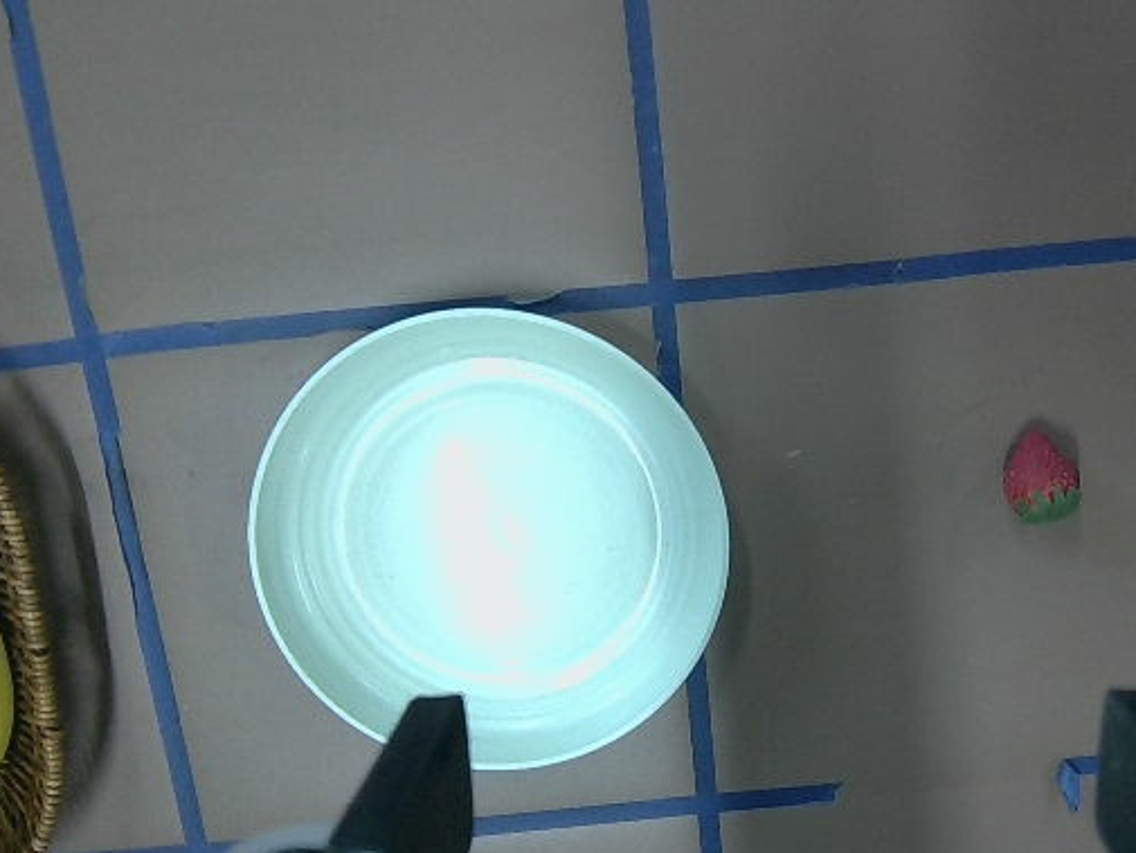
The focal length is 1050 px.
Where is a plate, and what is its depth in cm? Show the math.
Location: (491, 518)
Edges: (257, 471), (720, 601)
Apparent size = sqrt((720 - 257)^2 + (601 - 471)^2) = 481 px
Real size: about 19.9 cm
Depth = focal length * real size / apparent size = 1050 * 19.9 / 481 = 43.4 cm
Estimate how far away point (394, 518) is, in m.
0.452
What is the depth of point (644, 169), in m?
0.429
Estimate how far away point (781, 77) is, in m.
0.422
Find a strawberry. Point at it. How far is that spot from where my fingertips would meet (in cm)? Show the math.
Where the fingertips would meet: pixel (782, 720), depth: about 15.9 cm
Strawberry: pixel (1040, 478), depth: about 44.1 cm
Forward = object depth - fingertip depth = 44.1 - 15.9 = 28.2 cm
Right of the fingertips: about 12.8 cm
Down from the fingertips: about -3.3 cm
Distance = sqrt(forward^2 + right^2 + down^2) = sqrt(28.2^2 + 12.8^2 + (-3.3)^2) = 31.1 cm
